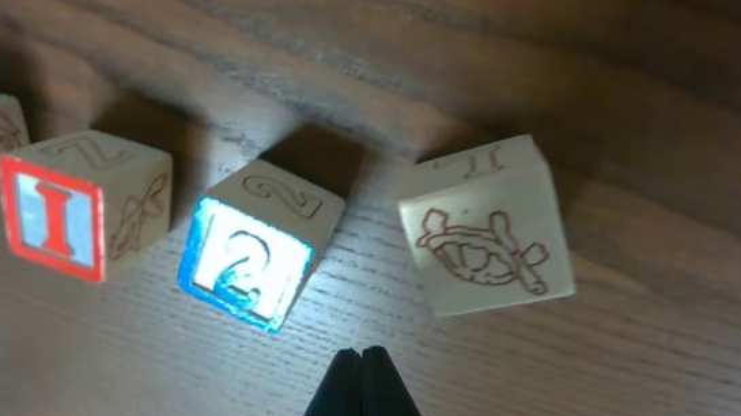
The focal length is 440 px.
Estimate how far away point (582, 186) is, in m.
0.111
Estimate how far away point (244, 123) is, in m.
0.123
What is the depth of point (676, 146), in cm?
10.3
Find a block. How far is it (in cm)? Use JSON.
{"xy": [84, 181], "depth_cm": 10.6}
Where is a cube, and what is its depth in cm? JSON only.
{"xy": [267, 215], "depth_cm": 10.2}
